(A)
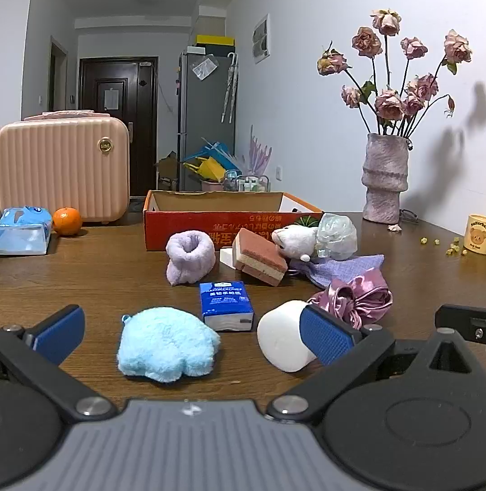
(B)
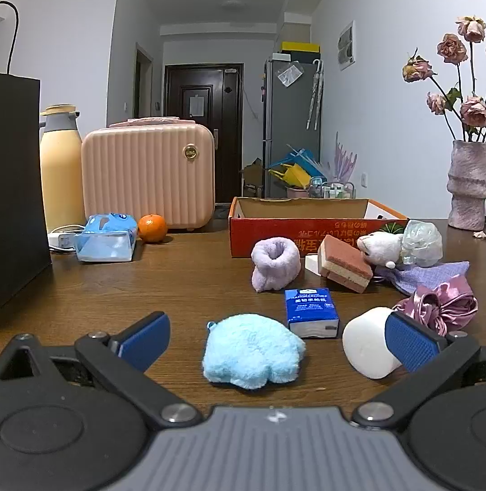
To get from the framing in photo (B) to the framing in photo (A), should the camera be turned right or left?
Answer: right
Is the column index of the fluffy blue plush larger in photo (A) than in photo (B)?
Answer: no
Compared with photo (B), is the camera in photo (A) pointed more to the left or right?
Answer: right
